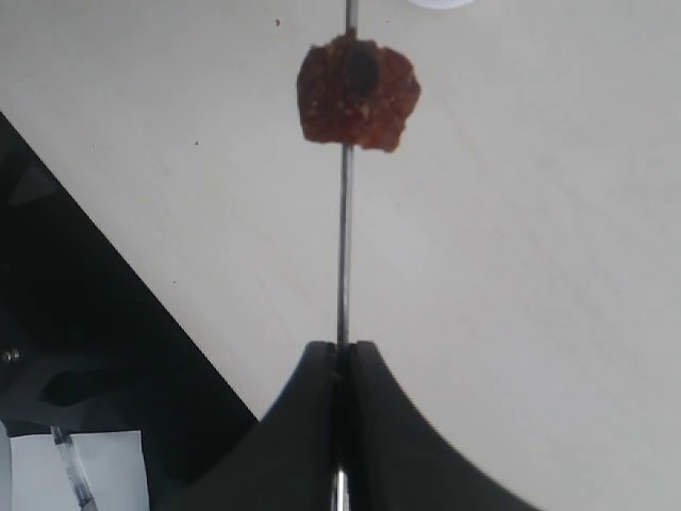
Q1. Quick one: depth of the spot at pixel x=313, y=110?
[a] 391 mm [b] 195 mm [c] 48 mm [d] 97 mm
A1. [d] 97 mm

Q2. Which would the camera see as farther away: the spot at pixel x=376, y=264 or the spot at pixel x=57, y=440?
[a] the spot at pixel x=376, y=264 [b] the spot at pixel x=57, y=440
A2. [b] the spot at pixel x=57, y=440

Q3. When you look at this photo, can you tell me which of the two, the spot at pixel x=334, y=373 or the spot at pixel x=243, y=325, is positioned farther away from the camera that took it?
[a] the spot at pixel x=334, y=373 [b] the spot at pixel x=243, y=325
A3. [b] the spot at pixel x=243, y=325

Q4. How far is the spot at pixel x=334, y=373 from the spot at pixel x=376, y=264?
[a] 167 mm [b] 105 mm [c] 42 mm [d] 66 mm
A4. [a] 167 mm

